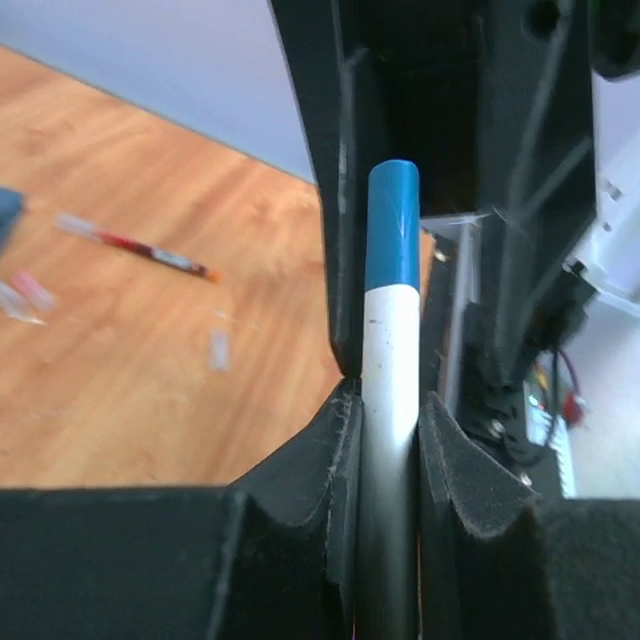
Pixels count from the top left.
What's the stubby blue pen cap's width? Maybe 1.2 cm.
From this vantage point, how far off is the stubby blue pen cap? Depth: 13.2 cm.
